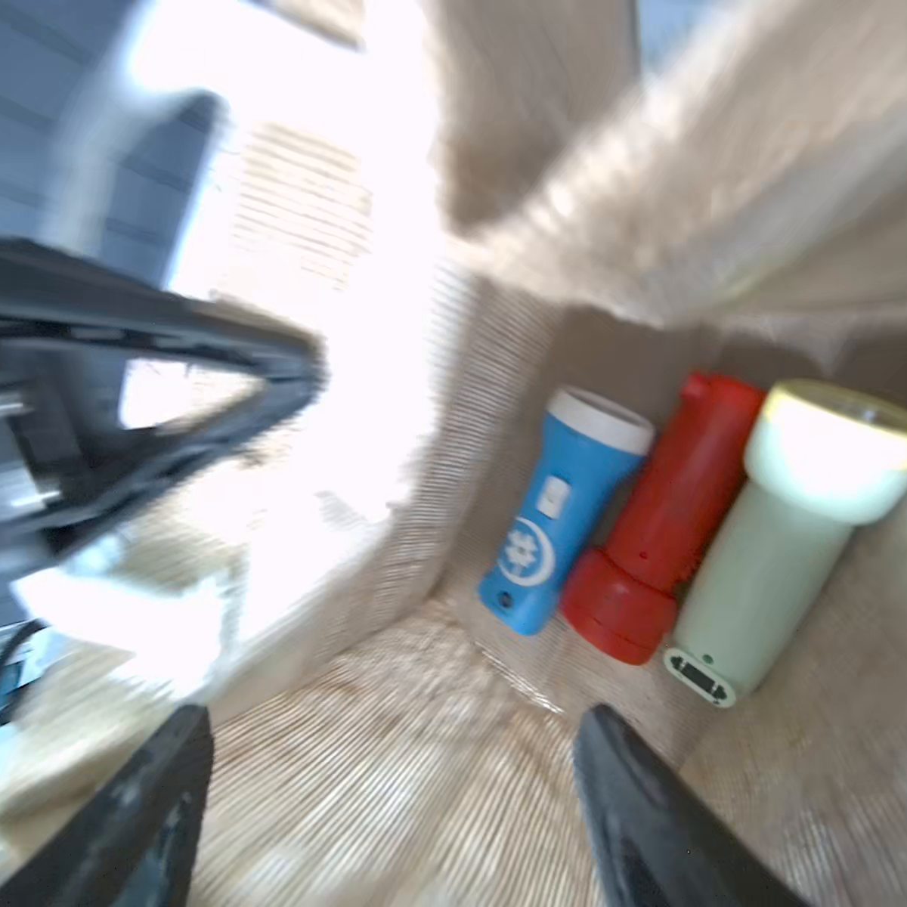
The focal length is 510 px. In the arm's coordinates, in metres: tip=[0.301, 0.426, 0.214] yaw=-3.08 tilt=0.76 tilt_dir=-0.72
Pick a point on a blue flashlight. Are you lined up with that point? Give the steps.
Blue flashlight: pixel (560, 511)
Going straight down, the gripper lands at: (607, 580)
Offset right in the image: about -0.025 m
Offset up in the image: about 0.028 m
Image right, in the arm's axes = (cos(yaw), sin(yaw)) = (cos(-3.08), sin(-3.08)) = (-0.998, -0.062)
Image up, in the arm's axes = (-sin(yaw), cos(yaw)) = (0.062, -0.998)
Move = offset right * image right + offset up * image up = -0.025 * (-0.998, -0.062) + 0.028 * (0.062, -0.998) = (0.027, -0.026) m
Goal = tip + move = (0.301, 0.426) + (0.027, -0.026) = (0.328, 0.400) m
Distance to move = sqrt(0.027^2 + (-0.026)^2) = 0.037 m
Lined up (within 0.02 m)? 0.037 >= 0.02, so no
